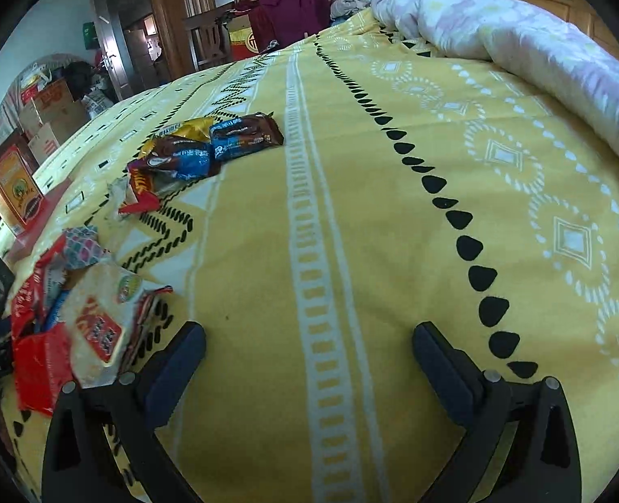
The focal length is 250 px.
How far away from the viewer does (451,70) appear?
26.2cm

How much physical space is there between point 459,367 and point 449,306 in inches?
1.38

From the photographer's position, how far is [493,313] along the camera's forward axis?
0.087 m

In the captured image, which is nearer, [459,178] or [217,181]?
[459,178]

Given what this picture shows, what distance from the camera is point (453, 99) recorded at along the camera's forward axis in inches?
8.56

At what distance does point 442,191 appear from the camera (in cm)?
13.7

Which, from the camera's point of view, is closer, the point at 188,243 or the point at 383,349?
the point at 383,349

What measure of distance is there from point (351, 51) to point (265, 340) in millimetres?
771

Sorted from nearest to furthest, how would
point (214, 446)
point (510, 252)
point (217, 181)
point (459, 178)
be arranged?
point (214, 446)
point (510, 252)
point (459, 178)
point (217, 181)

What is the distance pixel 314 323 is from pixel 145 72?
11.807 feet

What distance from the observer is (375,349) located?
0.088 meters

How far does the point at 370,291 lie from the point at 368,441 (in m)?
0.063

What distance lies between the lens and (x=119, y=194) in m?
0.186

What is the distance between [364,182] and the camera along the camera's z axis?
15.3 centimetres

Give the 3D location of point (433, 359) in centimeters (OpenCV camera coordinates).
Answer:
(4.4, 3.9, 7.4)

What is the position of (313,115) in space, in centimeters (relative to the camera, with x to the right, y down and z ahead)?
(0.5, -14.5, 23.7)

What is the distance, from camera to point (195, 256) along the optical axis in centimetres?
13.3

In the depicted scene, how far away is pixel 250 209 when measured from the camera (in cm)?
15.1

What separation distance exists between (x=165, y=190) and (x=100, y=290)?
0.385 feet

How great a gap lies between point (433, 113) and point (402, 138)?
7.1 centimetres

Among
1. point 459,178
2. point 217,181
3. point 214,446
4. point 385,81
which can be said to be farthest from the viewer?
point 385,81

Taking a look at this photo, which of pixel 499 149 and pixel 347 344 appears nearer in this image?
pixel 347 344

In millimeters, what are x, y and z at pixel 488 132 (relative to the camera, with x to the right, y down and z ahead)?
(167, -111, 167)
